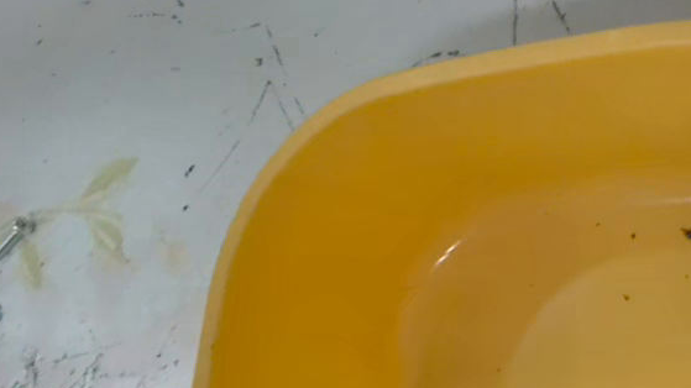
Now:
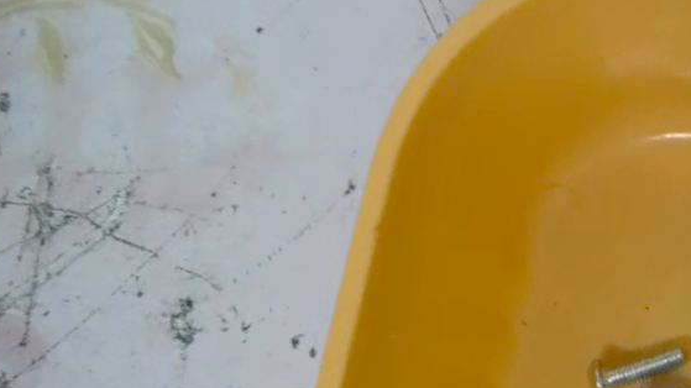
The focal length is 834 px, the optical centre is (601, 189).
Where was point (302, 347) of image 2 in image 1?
out of view
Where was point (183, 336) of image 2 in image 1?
out of view
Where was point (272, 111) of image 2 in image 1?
[199, 274]
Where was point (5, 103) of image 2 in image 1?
out of view
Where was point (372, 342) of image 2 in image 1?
out of view
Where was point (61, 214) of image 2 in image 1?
out of view
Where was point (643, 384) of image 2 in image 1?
out of view
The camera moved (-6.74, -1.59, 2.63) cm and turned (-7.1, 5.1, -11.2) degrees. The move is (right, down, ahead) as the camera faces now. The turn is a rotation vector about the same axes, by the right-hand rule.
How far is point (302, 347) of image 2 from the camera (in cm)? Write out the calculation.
Match in image 1: out of view, so can't triangulate
Depth ≈ 23.5 cm
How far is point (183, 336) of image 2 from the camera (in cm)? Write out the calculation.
Match in image 1: out of view, so can't triangulate
Depth ≈ 24.6 cm
